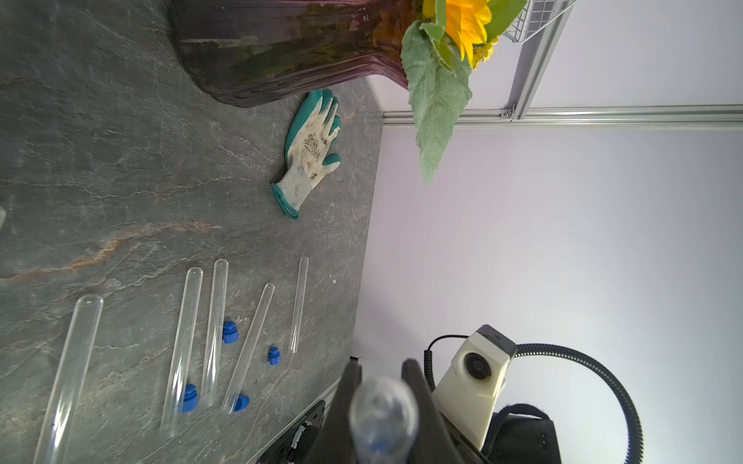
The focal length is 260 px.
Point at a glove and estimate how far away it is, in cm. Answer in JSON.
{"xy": [315, 124], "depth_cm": 41.8}
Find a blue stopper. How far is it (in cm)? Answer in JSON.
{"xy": [230, 335], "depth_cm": 30.0}
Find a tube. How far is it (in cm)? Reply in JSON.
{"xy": [192, 290], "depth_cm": 25.6}
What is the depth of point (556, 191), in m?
0.70
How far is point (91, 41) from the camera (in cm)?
17.7
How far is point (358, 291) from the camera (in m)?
0.74
